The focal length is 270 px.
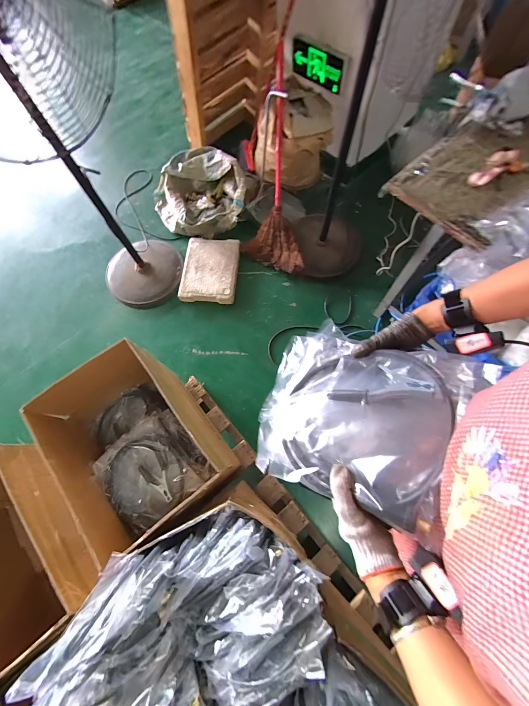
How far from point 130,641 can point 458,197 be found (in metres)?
1.167

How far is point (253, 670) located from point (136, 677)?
0.214 m

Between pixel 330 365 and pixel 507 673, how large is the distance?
0.351 m

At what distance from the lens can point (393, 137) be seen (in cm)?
156.1

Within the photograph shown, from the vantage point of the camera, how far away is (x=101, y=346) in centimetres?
131.7

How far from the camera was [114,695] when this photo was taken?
499 millimetres

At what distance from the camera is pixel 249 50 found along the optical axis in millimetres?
1600

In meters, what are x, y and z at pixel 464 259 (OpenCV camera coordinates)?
(0.797, -0.372, 1.086)

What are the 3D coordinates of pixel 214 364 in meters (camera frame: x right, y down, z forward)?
(-0.241, 0.053, 1.317)

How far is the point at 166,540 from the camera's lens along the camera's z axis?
0.628 metres

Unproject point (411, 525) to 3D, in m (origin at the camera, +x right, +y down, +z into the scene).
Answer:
(0.181, 0.212, 0.336)

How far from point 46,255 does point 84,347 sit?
676mm

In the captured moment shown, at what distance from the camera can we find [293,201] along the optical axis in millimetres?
1624

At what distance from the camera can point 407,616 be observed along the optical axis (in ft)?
0.959

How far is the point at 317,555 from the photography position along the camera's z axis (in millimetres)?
950

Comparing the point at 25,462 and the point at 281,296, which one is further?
the point at 281,296

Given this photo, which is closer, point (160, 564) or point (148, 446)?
point (160, 564)

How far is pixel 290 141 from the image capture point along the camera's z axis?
4.392 ft

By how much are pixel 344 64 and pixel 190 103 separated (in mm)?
807

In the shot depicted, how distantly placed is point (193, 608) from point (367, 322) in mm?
1227

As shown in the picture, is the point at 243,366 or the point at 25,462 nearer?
the point at 25,462

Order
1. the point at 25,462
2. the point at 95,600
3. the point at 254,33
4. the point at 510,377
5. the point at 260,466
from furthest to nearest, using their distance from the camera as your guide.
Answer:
the point at 254,33 → the point at 25,462 → the point at 95,600 → the point at 260,466 → the point at 510,377

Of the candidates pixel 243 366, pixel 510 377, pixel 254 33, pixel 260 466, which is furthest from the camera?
pixel 254 33
